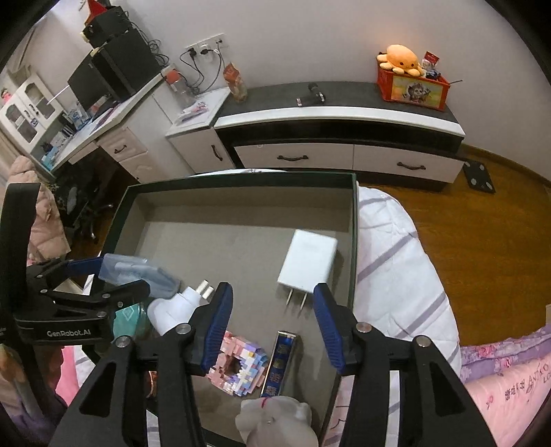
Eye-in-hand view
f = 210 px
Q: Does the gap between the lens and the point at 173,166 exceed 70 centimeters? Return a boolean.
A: true
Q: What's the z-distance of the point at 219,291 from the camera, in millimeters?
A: Roughly 106 millimeters from the viewpoint.
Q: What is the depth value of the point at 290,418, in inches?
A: Its depth is about 4.0 inches.
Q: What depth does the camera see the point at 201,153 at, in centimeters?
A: The point at 201,153 sits about 105.5 centimeters away.
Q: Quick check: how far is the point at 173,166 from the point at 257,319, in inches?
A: Roughly 44.4 inches in a straight line.
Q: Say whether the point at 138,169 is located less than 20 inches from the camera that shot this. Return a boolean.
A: false
